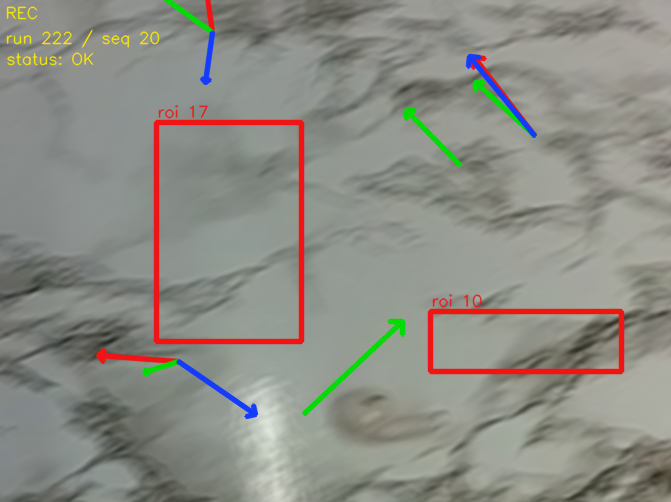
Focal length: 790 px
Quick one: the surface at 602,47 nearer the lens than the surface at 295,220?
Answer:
No.
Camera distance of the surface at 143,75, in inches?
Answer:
Roughly 11.9 in.
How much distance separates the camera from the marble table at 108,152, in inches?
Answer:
Roughly 11.2 in.
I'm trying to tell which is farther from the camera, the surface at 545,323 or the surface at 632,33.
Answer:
The surface at 632,33.
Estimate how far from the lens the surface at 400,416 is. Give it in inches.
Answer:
Roughly 10.2 in.
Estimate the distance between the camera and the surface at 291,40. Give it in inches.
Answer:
Roughly 12.8 in.
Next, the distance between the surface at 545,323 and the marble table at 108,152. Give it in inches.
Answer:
Roughly 6.9 in.
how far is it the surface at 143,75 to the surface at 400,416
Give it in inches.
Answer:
Roughly 6.5 in.
